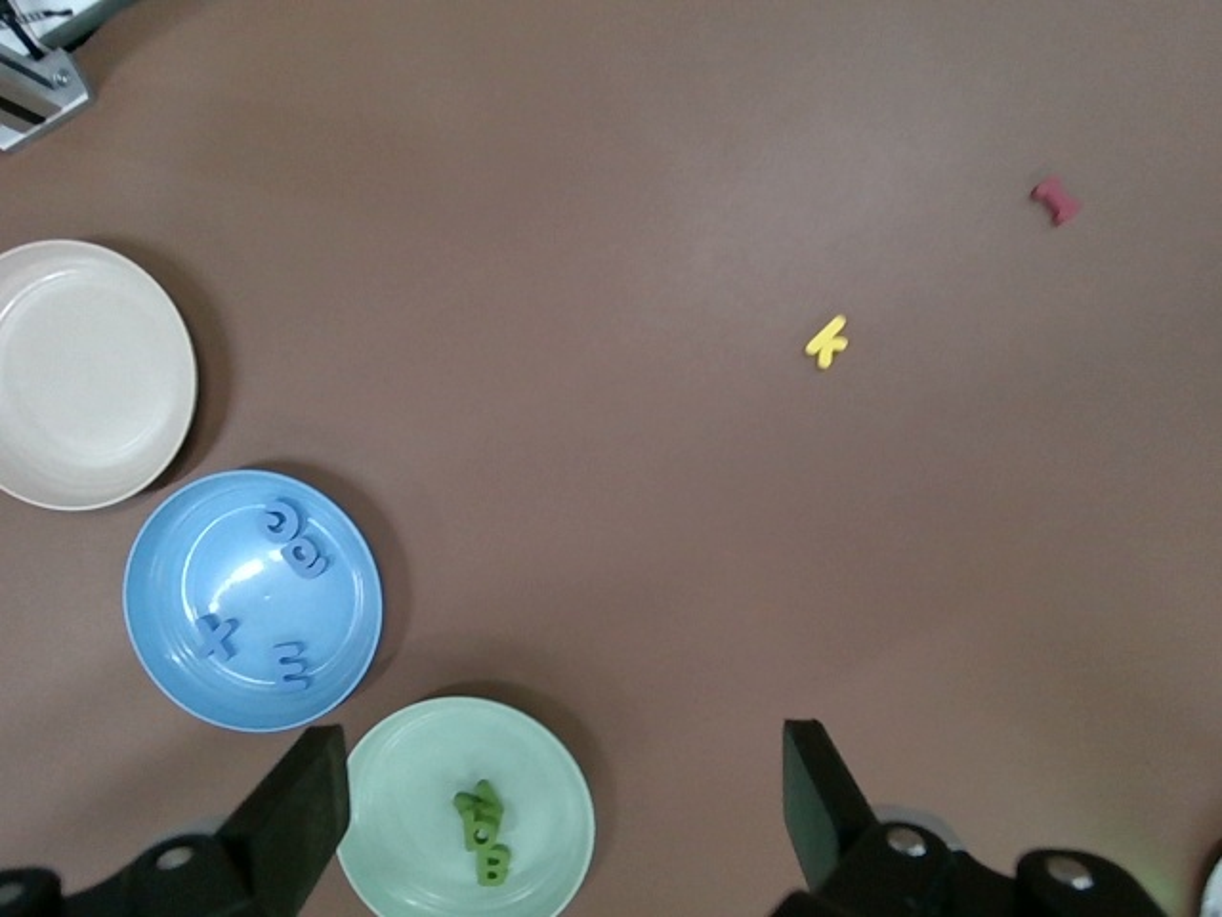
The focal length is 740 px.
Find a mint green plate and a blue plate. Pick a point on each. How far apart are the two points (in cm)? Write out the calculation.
Mint green plate: pixel (405, 860), depth ≈ 57.0 cm
Blue plate: pixel (252, 591), depth ≈ 56.3 cm
Difference across the image ≈ 24.0 cm
Depth difference = 57.0 − 56.3 = 0.7 cm
Total distance = √(difference across the image² + depth difference²) = √(24.0² + 0.7²) = 24.0 cm
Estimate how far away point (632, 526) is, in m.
0.552
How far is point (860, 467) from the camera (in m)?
0.540
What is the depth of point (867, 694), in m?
0.553
